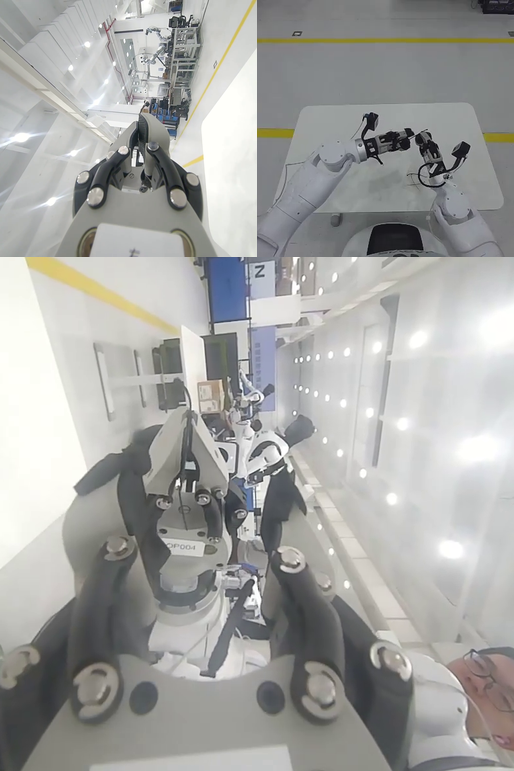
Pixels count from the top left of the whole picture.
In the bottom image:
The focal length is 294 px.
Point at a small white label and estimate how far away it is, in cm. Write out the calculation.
Position in the image: (184, 548)
Opposite edges: (166, 544), (203, 550)
Apparent size = sqrt((203 - 166)^2 + (550 - 544)^2) = 37 px
Physical size: about 2.7 cm
Distance from the camera = focal length * physical size / apparent size = 294 * 2.7 / 37 = 21.5 cm
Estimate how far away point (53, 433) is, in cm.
50.2
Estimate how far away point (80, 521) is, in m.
0.101
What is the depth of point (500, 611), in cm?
379.2
